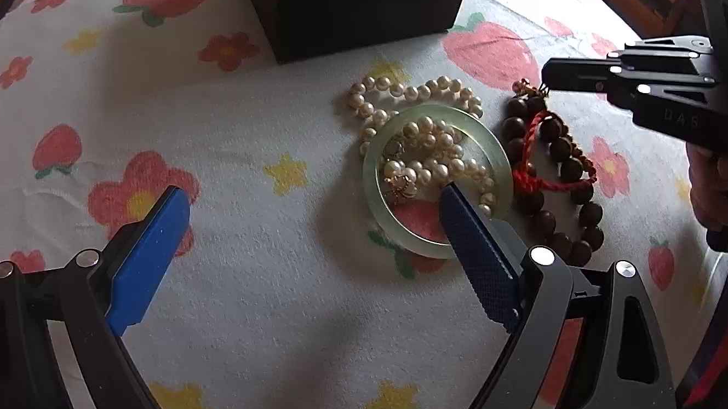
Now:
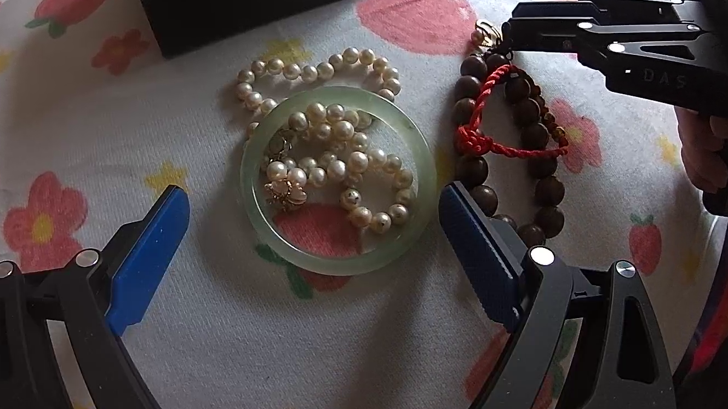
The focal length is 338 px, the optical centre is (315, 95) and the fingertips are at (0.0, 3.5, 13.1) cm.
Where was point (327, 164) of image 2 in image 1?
[432, 168]
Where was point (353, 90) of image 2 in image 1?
[452, 110]
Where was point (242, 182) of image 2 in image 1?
[366, 175]
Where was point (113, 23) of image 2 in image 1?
[217, 23]
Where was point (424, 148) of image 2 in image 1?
[504, 161]
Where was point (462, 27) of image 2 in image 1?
[526, 70]
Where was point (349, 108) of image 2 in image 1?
[448, 124]
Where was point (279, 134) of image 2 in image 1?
[395, 139]
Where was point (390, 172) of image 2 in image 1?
[476, 179]
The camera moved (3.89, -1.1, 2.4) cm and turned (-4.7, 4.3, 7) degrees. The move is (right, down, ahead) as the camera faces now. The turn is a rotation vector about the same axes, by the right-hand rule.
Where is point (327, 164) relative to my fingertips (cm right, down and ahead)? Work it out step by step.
Match in image 1: (432, 168)
Lens distortion: too large to triangulate
Depth ≈ 12.3 cm
Right of the camera = (x − centre x) × depth ÷ focal length = (327 − 315) × 12.3 ÷ 338 = 0.4 cm
Down from the camera = (y − centre y) × depth ÷ focal length = (164 − 95) × 12.3 ÷ 338 = 2.5 cm
Offset = (right, down, depth) − fingertips = (0.4, 2.5, 12.3) − (0.0, 3.5, 13.1) = (0.4, -1.0, -0.8) cm
Between the fingers? maybe
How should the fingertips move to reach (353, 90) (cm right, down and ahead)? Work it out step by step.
Match in image 1: (452, 110)
Lens distortion: too large to triangulate
Depth ≈ 13.5 cm
Right of the camera = (x − centre x) × depth ÷ focal length = (353 − 315) × 13.5 ÷ 338 = 1.5 cm
Down from the camera = (y − centre y) × depth ÷ focal length = (90 − 95) × 13.5 ÷ 338 = -0.2 cm
Offset = (right, down, depth) − fingertips = (1.5, -0.2, 13.5) − (0.0, 3.5, 13.1) = (1.5, -3.7, 0.4) cm
Between the fingers? no
